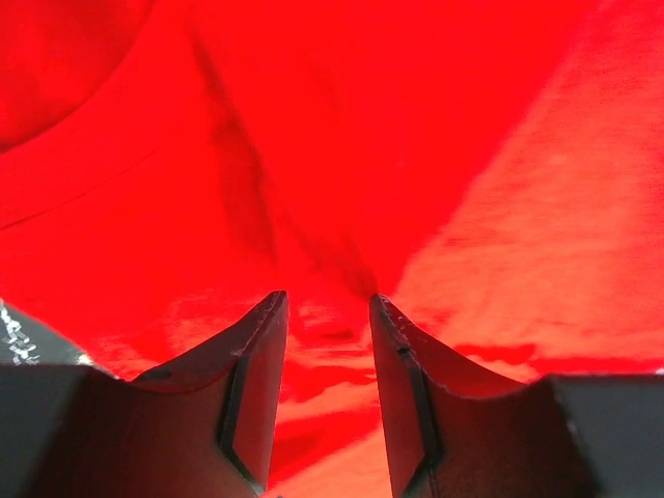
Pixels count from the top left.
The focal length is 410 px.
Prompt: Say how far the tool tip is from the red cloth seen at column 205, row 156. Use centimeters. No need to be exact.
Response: 7

